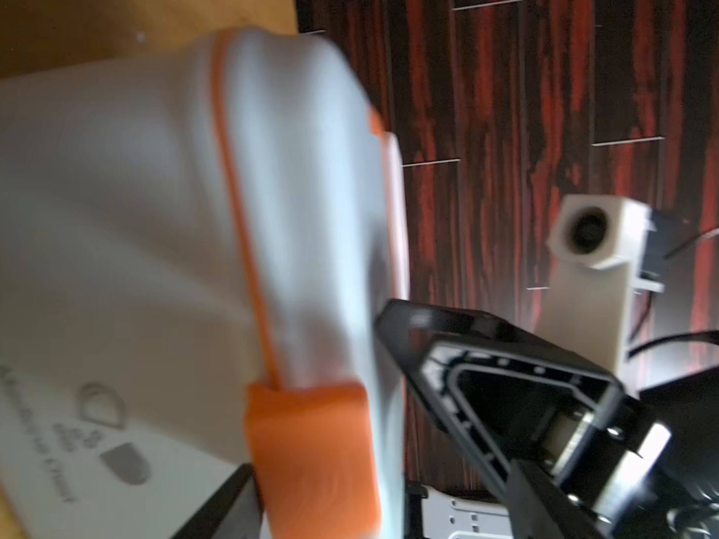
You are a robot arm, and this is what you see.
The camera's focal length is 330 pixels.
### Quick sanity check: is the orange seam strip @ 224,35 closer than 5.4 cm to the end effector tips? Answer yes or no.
No.

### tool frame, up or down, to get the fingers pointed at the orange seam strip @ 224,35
Up.

